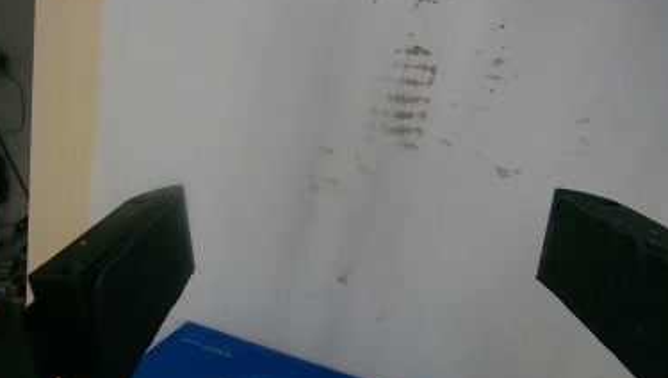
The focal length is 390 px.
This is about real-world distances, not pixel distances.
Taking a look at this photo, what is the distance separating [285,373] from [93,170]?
0.25m

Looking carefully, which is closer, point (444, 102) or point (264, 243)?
point (444, 102)

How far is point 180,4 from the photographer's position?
1.000 feet

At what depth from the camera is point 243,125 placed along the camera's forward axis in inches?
12.13

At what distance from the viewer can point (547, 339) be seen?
283mm

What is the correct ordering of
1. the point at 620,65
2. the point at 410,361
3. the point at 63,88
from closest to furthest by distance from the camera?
the point at 620,65 → the point at 410,361 → the point at 63,88

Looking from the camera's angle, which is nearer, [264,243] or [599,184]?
[599,184]

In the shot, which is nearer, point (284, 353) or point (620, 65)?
point (620, 65)

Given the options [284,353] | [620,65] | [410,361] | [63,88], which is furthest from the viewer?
[63,88]

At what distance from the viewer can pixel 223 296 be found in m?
0.34

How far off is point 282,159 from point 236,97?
62 mm

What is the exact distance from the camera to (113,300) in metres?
0.06

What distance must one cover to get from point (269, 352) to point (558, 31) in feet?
1.06

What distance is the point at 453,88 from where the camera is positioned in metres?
0.27

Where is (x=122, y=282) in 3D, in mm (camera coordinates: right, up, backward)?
(-37, -16, -66)

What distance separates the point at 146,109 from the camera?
1.066 ft

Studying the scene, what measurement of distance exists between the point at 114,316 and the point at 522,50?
27.8 cm

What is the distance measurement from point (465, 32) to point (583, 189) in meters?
0.13

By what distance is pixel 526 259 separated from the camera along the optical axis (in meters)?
0.28

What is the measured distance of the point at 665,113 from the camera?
9.73 inches

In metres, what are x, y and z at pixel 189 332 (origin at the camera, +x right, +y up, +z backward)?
(-0.126, -0.125, -0.332)

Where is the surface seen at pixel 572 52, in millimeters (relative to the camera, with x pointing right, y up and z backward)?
(155, 89, -253)

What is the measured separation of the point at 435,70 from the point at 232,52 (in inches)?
6.12
